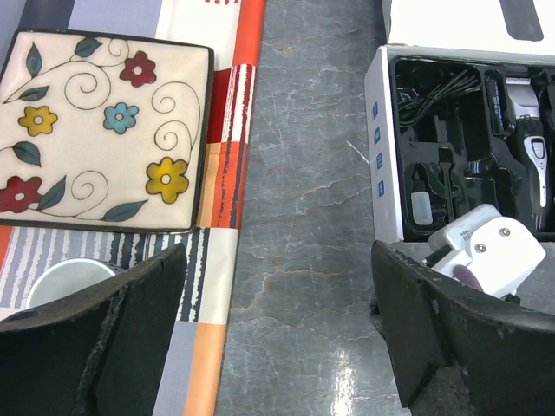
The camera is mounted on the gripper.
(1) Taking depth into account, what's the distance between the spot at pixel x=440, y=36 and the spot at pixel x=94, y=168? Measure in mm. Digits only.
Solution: 388
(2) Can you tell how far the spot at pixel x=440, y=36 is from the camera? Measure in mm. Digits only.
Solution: 360
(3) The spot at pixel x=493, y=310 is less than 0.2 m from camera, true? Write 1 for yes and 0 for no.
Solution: 1
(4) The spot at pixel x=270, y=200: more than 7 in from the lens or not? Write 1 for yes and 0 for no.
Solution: 1
